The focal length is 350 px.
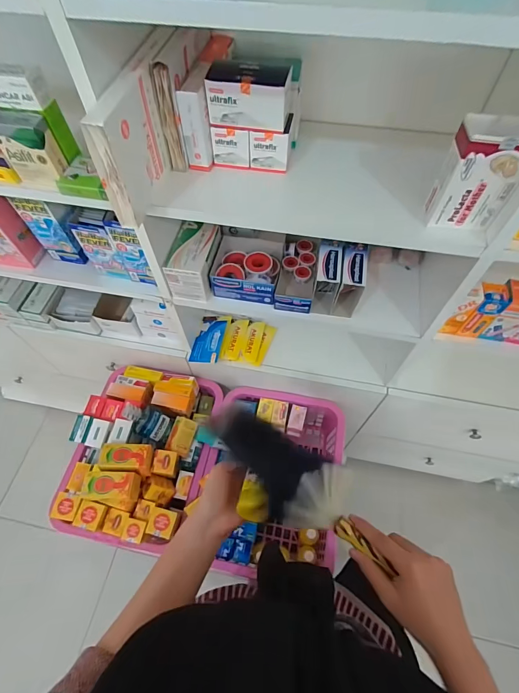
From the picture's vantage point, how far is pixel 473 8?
0.36 m

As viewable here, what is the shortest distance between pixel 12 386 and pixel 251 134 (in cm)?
146.9

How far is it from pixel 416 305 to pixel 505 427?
1.372 ft

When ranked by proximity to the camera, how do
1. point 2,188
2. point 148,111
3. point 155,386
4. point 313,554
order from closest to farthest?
1. point 148,111
2. point 2,188
3. point 313,554
4. point 155,386

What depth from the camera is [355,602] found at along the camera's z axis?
515 millimetres

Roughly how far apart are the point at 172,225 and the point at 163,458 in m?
0.48

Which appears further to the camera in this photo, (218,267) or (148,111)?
(218,267)

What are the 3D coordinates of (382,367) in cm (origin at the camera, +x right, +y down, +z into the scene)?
(29.7, 5.1, 84.3)

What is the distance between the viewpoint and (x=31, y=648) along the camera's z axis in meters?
1.36

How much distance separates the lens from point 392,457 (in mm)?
1205

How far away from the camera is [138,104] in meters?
0.41

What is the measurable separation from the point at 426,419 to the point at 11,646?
171.9cm

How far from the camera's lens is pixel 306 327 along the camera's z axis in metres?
0.89

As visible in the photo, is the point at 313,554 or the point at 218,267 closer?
the point at 218,267

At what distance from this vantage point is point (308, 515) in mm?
419

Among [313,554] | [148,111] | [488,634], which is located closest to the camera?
[148,111]

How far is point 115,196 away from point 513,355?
808 mm

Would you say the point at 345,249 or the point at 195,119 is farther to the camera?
the point at 345,249

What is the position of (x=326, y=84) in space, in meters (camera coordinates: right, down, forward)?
(0.106, -0.414, 0.551)

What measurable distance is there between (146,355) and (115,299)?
17.6 cm

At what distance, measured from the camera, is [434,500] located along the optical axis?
130.9 cm

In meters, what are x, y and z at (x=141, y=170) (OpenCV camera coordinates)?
(-0.152, -0.227, 0.451)

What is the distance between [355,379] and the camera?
863 millimetres
